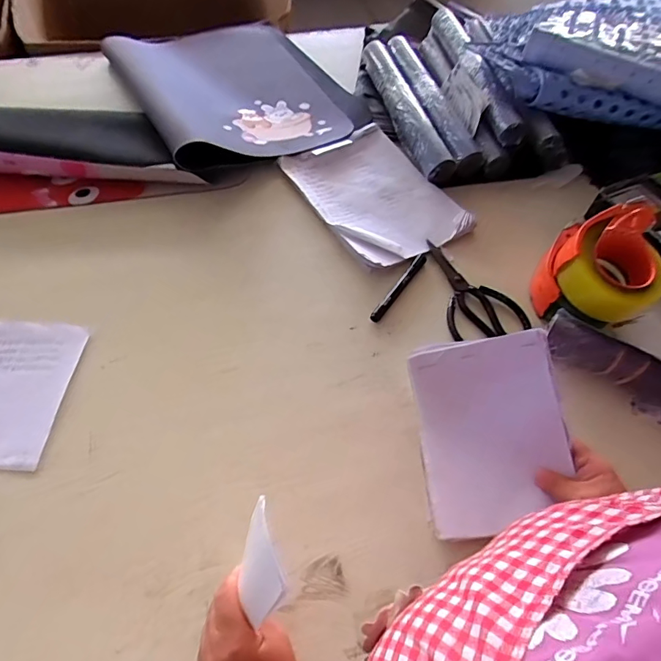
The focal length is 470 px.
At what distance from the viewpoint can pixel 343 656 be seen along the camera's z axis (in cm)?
43.7

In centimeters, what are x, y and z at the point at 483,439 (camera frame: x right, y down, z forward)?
(17.2, 12.3, 52.6)

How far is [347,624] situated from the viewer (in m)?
0.451

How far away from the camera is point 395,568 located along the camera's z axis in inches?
18.87

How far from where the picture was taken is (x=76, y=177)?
754 millimetres

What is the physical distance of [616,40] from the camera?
3.228 feet

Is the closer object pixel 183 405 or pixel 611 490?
pixel 611 490

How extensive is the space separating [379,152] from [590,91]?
366mm

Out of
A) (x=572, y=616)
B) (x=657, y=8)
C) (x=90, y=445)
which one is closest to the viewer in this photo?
(x=572, y=616)

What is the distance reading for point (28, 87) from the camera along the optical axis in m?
0.946

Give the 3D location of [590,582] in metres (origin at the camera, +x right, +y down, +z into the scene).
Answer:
(0.145, 0.141, 0.261)

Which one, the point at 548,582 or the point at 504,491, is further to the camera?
the point at 504,491

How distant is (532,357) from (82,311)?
0.574 meters

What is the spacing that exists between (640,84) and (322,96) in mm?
560

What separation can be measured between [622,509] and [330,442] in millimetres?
314

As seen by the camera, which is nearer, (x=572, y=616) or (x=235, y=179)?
(x=572, y=616)

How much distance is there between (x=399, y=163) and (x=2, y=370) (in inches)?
26.18

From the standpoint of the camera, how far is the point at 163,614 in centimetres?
44.9

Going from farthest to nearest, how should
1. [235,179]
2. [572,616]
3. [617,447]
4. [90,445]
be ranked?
[235,179] → [617,447] → [90,445] → [572,616]

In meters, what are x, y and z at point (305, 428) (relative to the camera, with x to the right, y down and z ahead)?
(-0.030, 0.118, 0.560)

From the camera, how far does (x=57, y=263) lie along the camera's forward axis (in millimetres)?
664

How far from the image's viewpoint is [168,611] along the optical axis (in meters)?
0.450

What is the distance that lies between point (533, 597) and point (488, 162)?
2.297 ft
